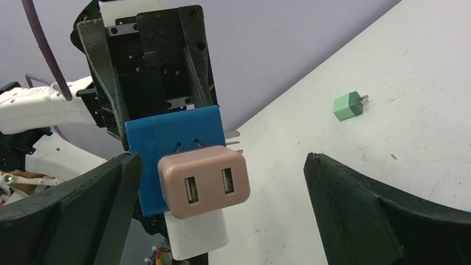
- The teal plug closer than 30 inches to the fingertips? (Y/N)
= Y
